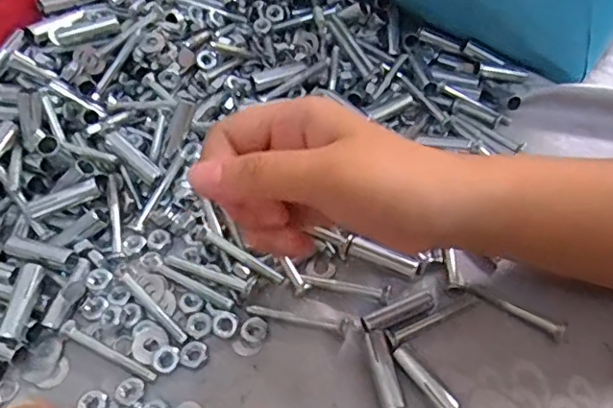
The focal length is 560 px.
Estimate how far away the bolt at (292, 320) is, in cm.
29.3
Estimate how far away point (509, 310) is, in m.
0.294
